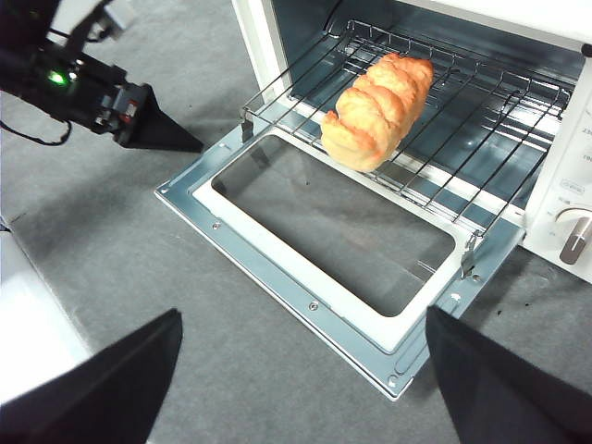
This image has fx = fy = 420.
<question>How far off is the cream-white boxy toaster oven from whoever took this picture?
a. 20.3 centimeters
b. 38.6 centimeters
c. 5.6 centimeters
d. 10.7 centimeters</question>
<answer>b.</answer>
<question>Could you tell me how far to the left or right the cream-white boxy toaster oven is from the fingers?
a. 4.7 centimeters to the right
b. 4.7 centimeters to the left</question>
<answer>a.</answer>
<question>The bread at pixel column 379, row 110 — depth?
a. 14.7 centimeters
b. 6.9 centimeters
c. 30.9 centimeters
d. 65.3 centimeters</question>
<answer>c.</answer>
<question>From the wrist cam's point of view, where is the bread at pixel column 379, row 110 relative to the gripper's aim, horizontally and vertically?
a. 5.6 centimeters to the left, 3.6 centimeters down
b. 5.6 centimeters to the left, 3.6 centimeters up
c. 5.6 centimeters to the right, 3.6 centimeters down
d. 5.6 centimeters to the right, 3.6 centimeters up</question>
<answer>d.</answer>
